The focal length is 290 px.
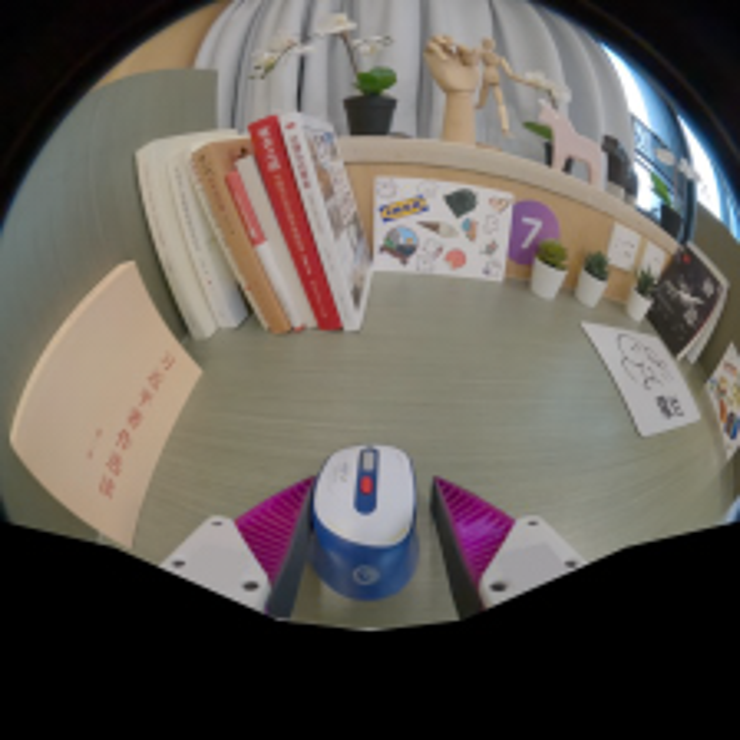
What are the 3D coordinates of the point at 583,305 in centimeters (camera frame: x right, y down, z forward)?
(36.7, -11.0, 39.0)

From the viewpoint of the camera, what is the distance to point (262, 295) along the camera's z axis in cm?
28.7

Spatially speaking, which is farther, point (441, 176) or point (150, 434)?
point (441, 176)

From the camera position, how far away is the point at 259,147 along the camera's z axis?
18.0 centimetres

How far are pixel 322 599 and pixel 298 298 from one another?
0.913ft

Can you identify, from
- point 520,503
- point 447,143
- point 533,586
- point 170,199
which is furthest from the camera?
point 447,143

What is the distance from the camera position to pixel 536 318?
351mm

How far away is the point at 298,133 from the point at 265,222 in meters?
0.094

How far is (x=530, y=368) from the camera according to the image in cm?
28.4

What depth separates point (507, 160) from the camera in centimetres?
29.6

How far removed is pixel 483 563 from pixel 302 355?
264 mm

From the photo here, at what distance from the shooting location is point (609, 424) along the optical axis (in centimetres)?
22.4

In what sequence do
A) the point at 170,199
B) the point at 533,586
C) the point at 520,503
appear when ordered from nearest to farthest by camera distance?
the point at 533,586, the point at 520,503, the point at 170,199

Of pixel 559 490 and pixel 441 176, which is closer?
pixel 559 490

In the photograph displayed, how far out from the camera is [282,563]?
0.078 meters

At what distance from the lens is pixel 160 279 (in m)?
0.256

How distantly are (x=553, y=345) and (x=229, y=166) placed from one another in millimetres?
416

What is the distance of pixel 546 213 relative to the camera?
0.343 m

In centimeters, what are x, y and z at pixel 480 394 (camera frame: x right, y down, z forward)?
(10.5, 2.4, 26.1)

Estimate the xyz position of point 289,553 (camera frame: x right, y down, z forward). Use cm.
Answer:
(-2.9, 6.6, 8.5)

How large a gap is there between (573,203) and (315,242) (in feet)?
1.363

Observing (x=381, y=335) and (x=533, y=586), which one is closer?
(x=533, y=586)

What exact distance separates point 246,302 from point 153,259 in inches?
5.60
